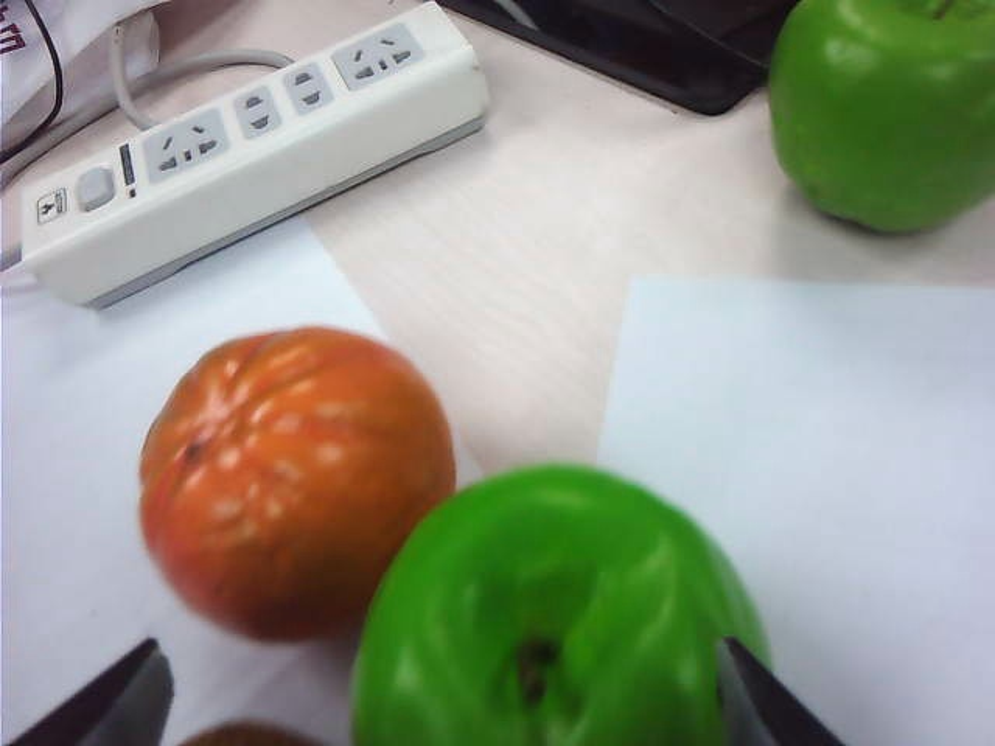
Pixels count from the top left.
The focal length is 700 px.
[request] Exchanging the black phone with the white power strip, does the white power strip travel toward the image's left or right side?
[reply] right
[request] Would the black phone be in the half of this photo touching the neighbouring image if the neighbour went on the right?
[reply] yes
[request] From the wrist camera's view, which side of the white power strip faces toward the gripper: left or right?
[reply] right
[request] Sweeping your gaze down the frame from its upper edge, which would you notice first, the black phone or the white power strip?
[reply] the black phone
